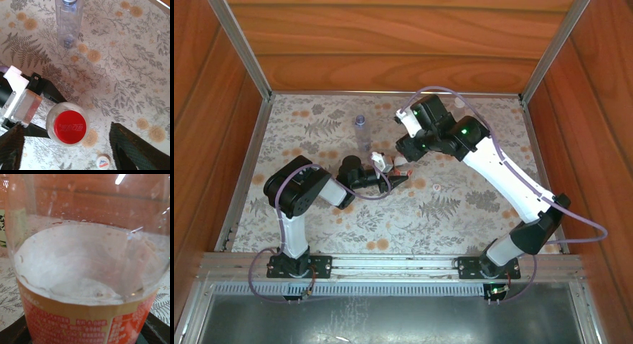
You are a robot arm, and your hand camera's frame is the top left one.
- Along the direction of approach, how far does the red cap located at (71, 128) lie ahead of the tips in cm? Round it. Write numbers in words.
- Two centimetres
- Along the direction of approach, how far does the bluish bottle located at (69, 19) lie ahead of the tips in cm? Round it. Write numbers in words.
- Twenty-five centimetres
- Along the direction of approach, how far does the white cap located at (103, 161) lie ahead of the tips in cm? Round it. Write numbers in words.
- Fourteen centimetres
